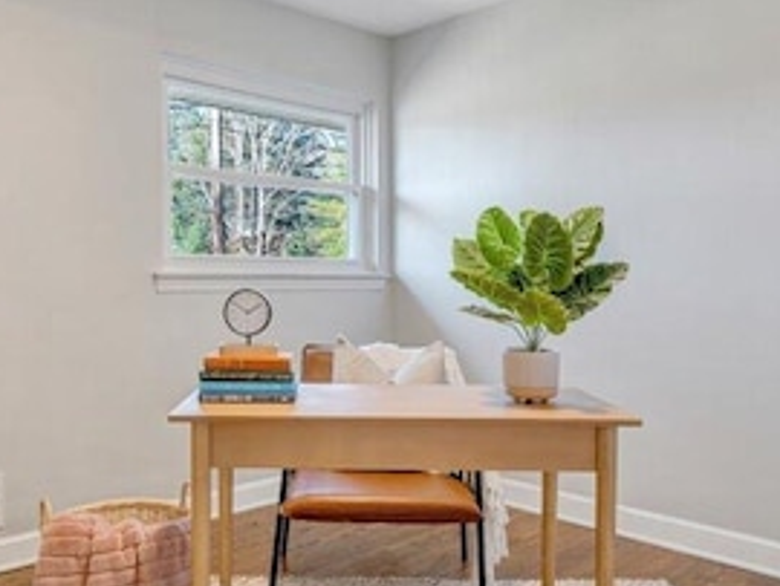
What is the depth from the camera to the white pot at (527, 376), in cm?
185.1
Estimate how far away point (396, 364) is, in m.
2.58
